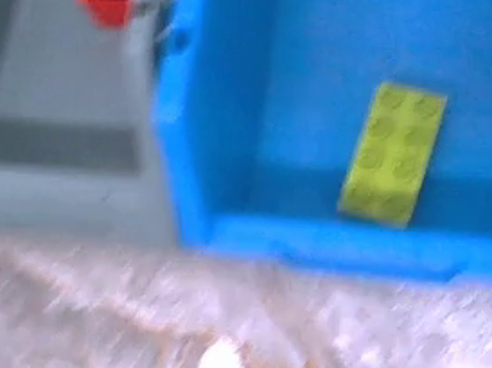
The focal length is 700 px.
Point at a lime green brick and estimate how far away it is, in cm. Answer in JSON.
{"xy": [397, 140], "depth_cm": 31.9}
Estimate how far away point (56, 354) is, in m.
0.34
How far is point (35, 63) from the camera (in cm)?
40.2
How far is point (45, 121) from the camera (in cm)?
38.8
